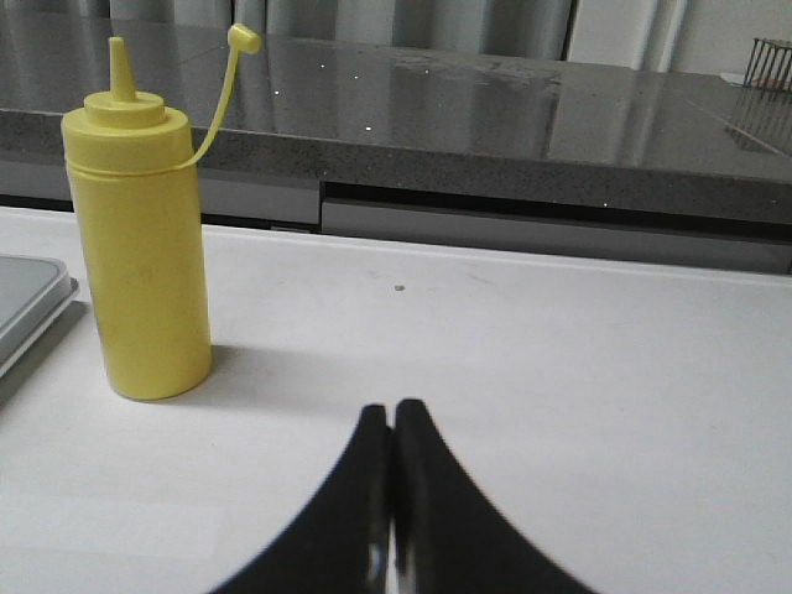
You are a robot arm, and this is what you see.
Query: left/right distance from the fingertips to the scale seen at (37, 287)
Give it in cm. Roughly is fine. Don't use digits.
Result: Twenty-four centimetres left.
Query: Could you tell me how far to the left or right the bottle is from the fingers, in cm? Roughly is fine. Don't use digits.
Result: Thirteen centimetres left.
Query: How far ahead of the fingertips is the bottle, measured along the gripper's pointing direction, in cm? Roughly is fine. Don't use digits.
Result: Twenty centimetres.
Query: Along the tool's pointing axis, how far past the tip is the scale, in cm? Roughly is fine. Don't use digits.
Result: Twenty-seven centimetres.
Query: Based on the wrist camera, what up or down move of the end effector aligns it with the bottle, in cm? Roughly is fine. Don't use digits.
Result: Three centimetres up.
